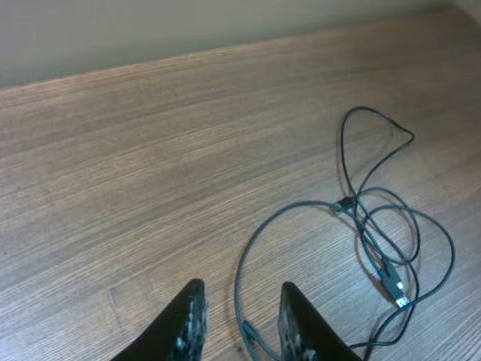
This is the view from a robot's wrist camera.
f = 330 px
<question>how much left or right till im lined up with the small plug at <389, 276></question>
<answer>It comes to 6.9 in right.</answer>
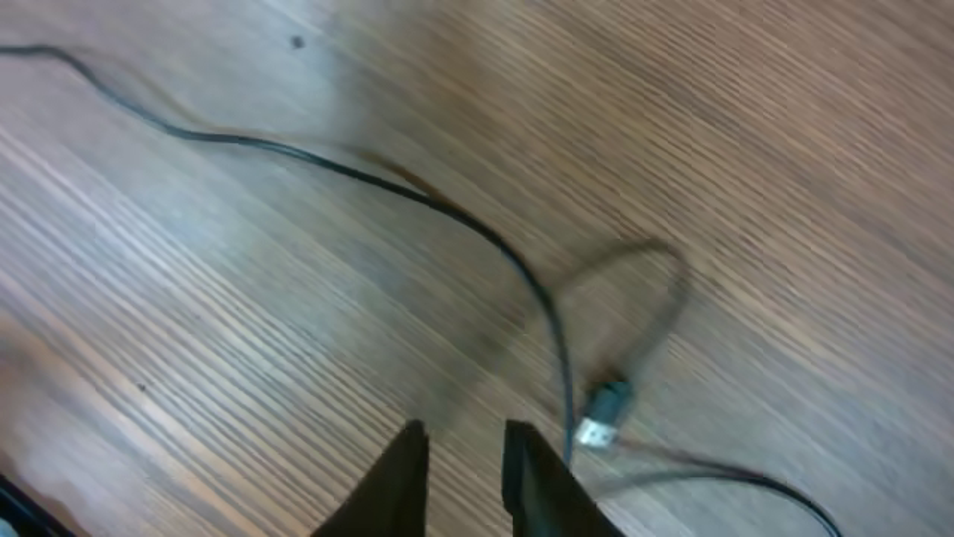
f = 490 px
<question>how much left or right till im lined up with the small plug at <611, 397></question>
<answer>It comes to 2.3 in right.</answer>
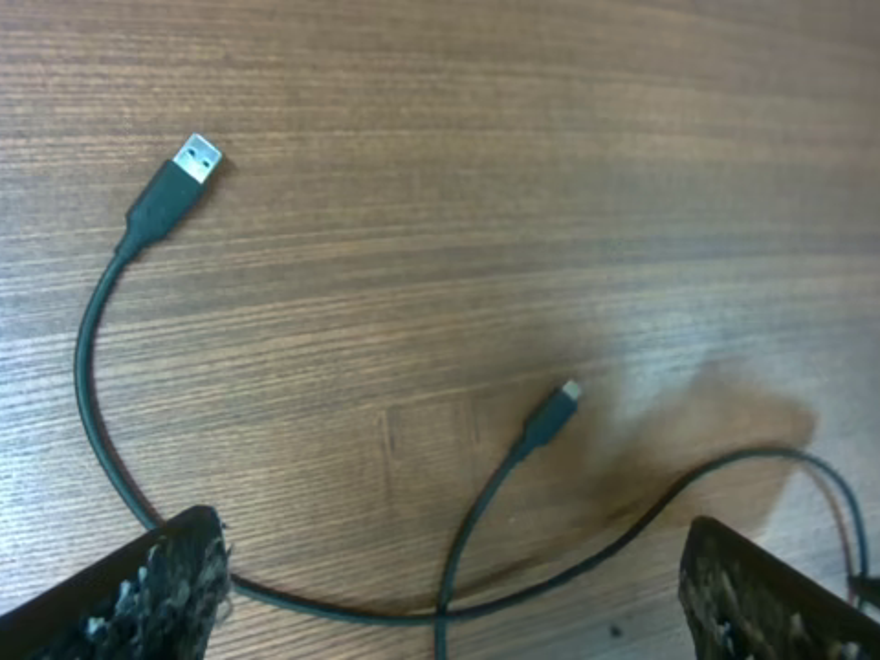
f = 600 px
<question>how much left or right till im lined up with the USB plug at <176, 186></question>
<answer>It comes to 3.8 in left.</answer>
